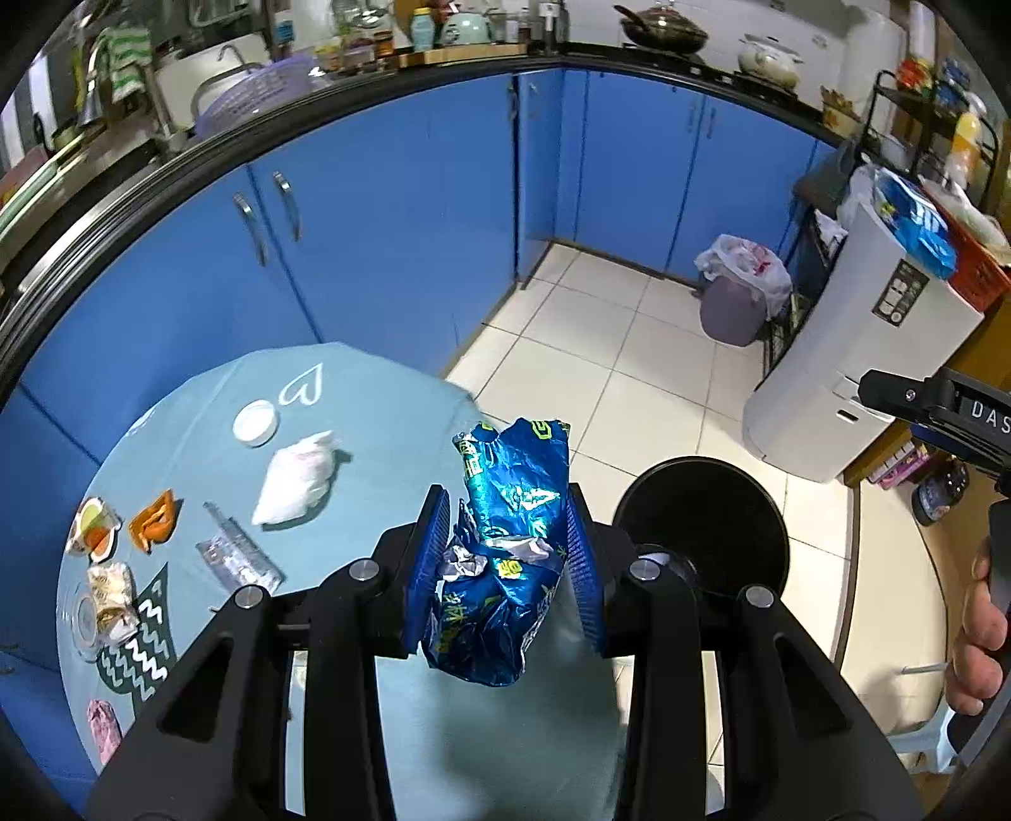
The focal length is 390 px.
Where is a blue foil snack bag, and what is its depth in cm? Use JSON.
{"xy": [503, 559], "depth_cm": 9.3}
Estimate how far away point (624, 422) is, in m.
0.981
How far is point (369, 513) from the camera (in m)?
0.237
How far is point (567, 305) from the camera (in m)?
1.254
